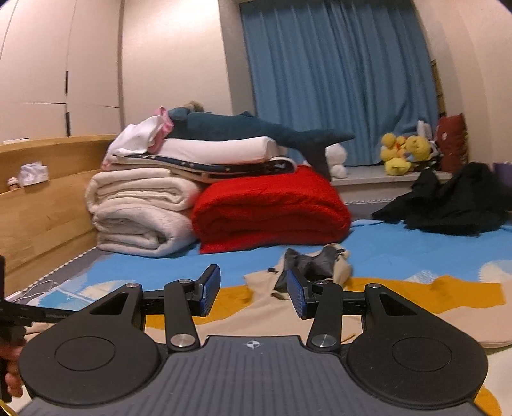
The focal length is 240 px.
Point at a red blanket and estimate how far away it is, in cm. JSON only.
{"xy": [292, 208], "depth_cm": 76.0}
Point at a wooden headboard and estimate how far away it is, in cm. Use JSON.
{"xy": [57, 236], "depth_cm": 80.7}
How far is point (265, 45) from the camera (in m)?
1.663
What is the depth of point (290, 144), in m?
0.938
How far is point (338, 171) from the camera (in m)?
1.242
